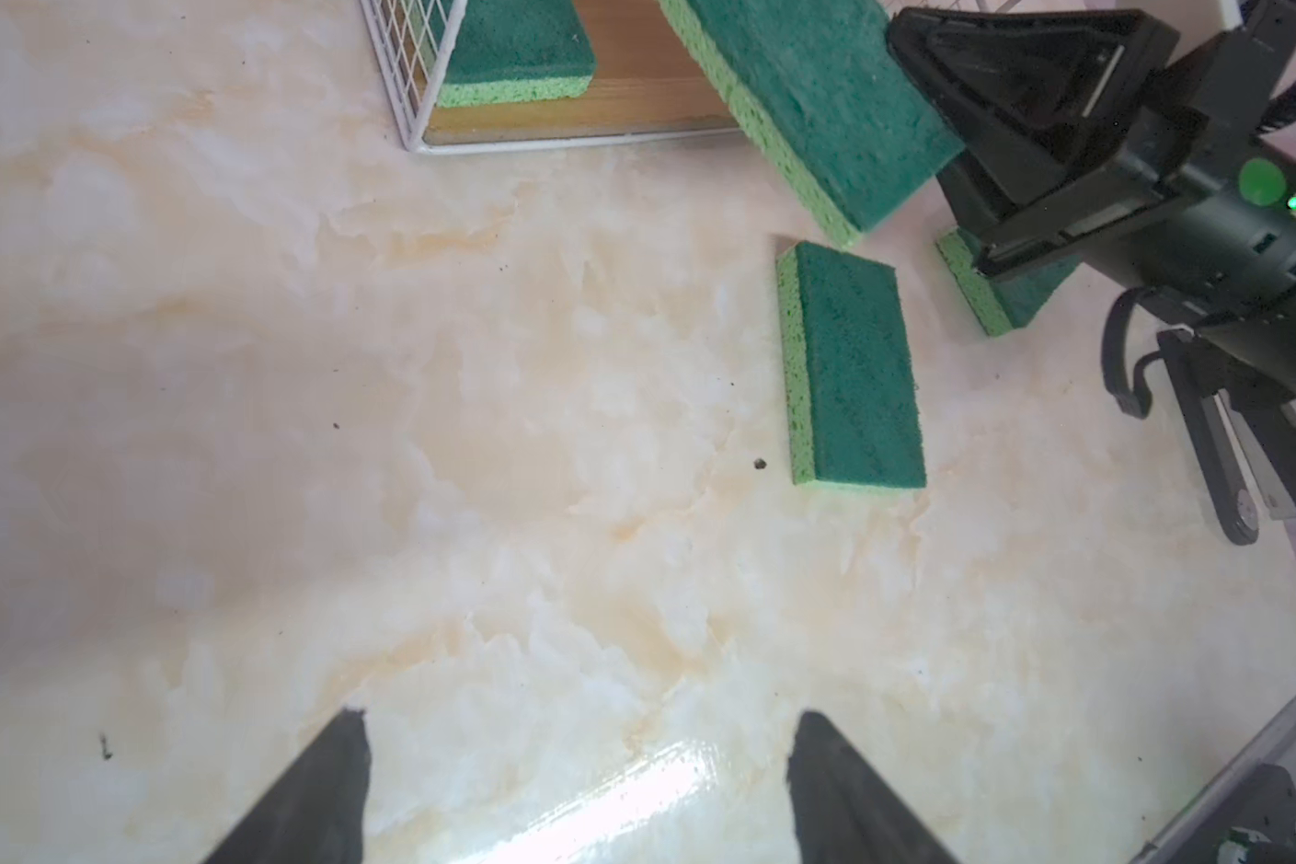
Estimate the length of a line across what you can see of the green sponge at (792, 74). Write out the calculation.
True size ≈ 7.2 cm
Edges: (734, 114), (884, 12)
Apparent size = sqrt((884 - 734)^2 + (114 - 12)^2) = 181 px
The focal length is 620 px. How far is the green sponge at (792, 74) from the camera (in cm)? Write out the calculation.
Depth = focal length * true size / apparent size = 620 * 7.2 / 181 = 24.7 cm
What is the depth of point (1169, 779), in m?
0.369
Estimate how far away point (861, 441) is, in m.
0.299
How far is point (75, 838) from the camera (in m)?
0.169
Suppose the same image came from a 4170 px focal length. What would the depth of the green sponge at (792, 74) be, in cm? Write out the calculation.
Depth = focal length * true size / apparent size = 4170 * 7.2 / 181 = 165.9 cm
